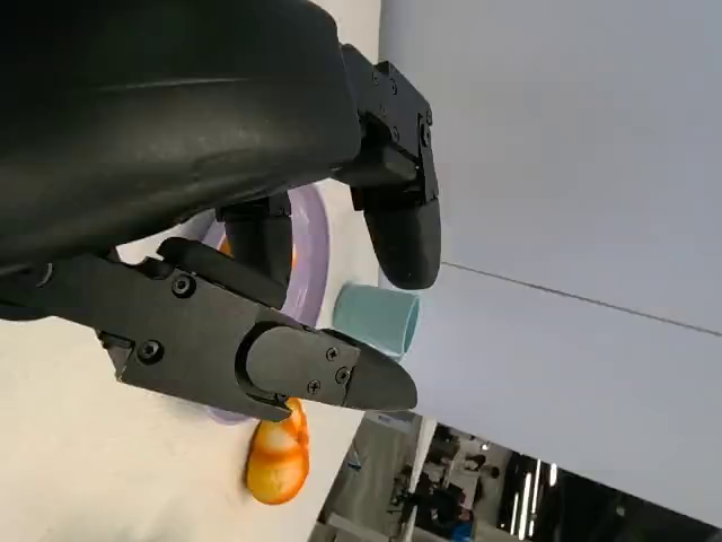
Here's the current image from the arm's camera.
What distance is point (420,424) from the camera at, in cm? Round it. 167 cm
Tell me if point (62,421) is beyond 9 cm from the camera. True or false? true
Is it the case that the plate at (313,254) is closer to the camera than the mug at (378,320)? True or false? true
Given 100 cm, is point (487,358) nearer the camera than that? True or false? true
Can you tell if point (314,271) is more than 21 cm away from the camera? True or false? true
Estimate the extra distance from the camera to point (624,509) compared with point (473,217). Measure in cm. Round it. 291 cm
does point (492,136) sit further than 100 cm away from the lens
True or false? false
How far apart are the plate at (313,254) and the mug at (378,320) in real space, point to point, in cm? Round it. 16 cm
